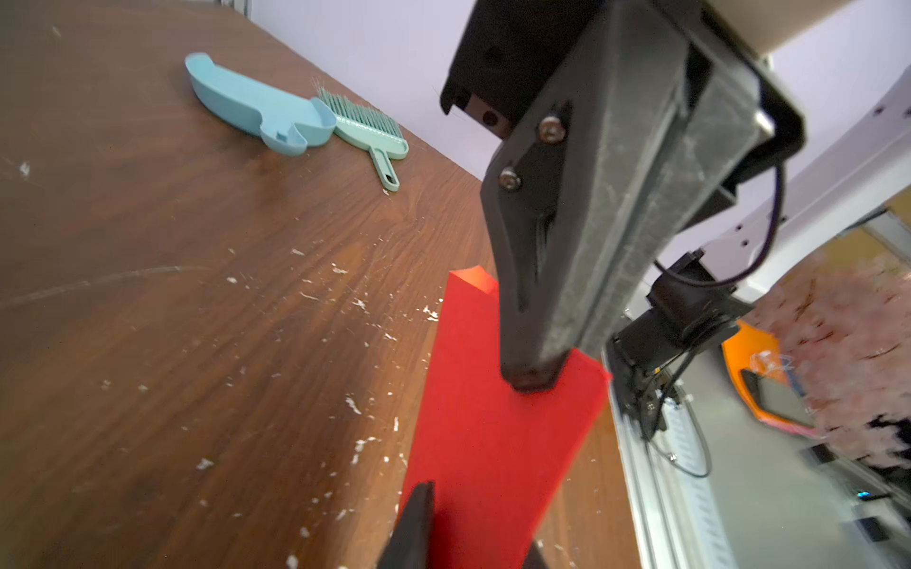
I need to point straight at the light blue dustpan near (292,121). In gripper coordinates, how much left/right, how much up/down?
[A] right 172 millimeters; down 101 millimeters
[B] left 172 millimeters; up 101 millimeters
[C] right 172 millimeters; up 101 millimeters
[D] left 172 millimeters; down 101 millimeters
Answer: [B]
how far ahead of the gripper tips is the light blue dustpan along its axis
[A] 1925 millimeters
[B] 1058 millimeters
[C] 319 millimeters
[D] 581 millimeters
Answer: [C]
